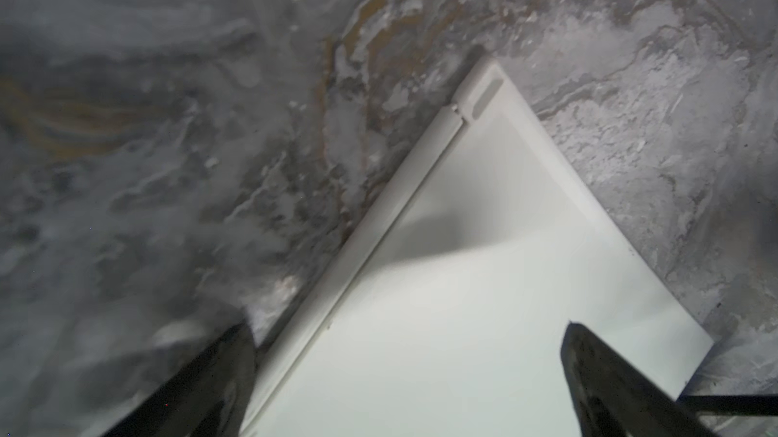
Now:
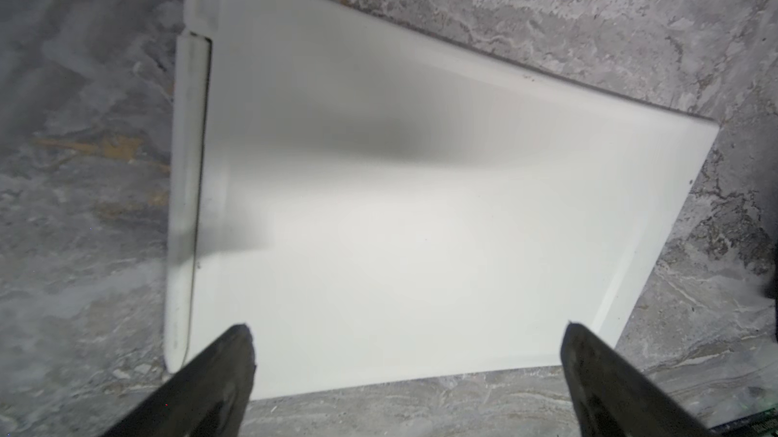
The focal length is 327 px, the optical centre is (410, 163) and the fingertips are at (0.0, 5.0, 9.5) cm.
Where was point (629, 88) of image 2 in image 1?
[631, 229]
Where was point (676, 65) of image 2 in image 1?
[671, 194]
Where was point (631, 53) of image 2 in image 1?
[629, 200]
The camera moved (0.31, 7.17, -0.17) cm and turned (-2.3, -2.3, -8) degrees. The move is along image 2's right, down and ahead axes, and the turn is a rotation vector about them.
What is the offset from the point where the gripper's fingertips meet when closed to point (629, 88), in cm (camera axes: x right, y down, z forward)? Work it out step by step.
Same point in image 1: (631, 229)
Lens distortion: small
With the camera's turn undone = (631, 229) rotated by (2.3, 2.3, 8) degrees = (638, 249)
Disparity in y = 249 - 88 = 161 px
Pixels from centre = 249 - 163 = 86 px
Depth = (focal length * move down - pixels from centre * move ahead) / disparity = (327 * 7.17 - 86 * (-0.17)) / 161 = (2344.59 - (-14.62)) / 161 = 2359.21 / 161 = 14.7 cm
Right of the camera ≈ 9.9 cm
Down from the camera ≈ -3.1 cm
From the fingertips = (right, down, depth) - fingertips = (9.9, -3.1, 14.7) - (0.0, 5.0, 9.5) = (9.9, -8.1, 5.2) cm
Would the fingertips close on that exact spot? no
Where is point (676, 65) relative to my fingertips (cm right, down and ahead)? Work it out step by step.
Same point in image 1: (671, 194)
Lens distortion: small
With the camera's turn undone = (671, 194) rotated by (2.3, 2.3, 8) degrees = (685, 220)
Disparity in y = 220 - 65 = 155 px
Pixels from centre = 220 - 163 = 57 px
Depth = (focal length * move down - pixels from centre * move ahead) / disparity = (327 * 7.17 - 57 * (-0.17)) / 155 = (2344.59 - (-9.69)) / 155 = 2354.28 / 155 = 15.2 cm
Right of the camera ≈ 12.4 cm
Down from the camera ≈ -4.3 cm
From the fingertips = (right, down, depth) - fingertips = (12.4, -4.3, 15.2) - (0.0, 5.0, 9.5) = (12.4, -9.3, 5.7) cm
Would the fingertips close on that exact spot? no
